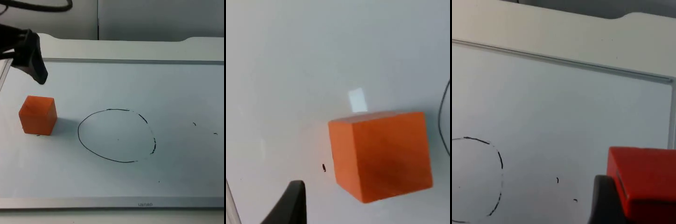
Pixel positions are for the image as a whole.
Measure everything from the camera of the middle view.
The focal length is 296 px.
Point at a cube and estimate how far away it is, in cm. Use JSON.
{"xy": [381, 153], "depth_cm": 18.0}
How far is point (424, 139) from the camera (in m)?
0.188
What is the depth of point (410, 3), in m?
0.254
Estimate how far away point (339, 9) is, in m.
0.238
